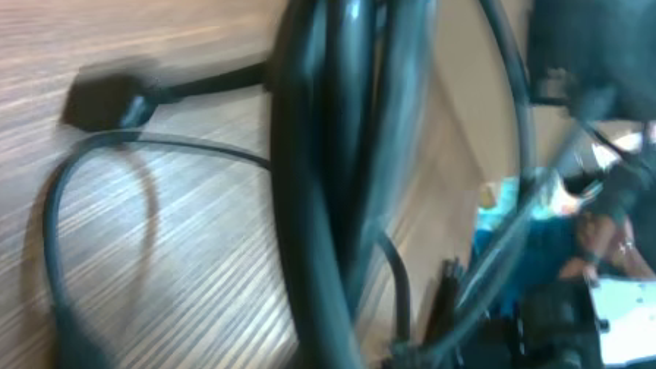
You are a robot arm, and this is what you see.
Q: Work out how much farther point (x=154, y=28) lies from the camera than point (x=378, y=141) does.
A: ~24.5 centimeters
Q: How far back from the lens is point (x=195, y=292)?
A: ~26.5 centimeters
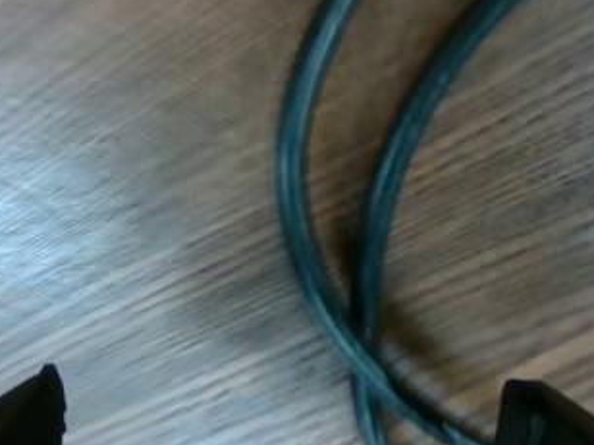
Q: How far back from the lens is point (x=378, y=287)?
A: ~11.5 centimeters
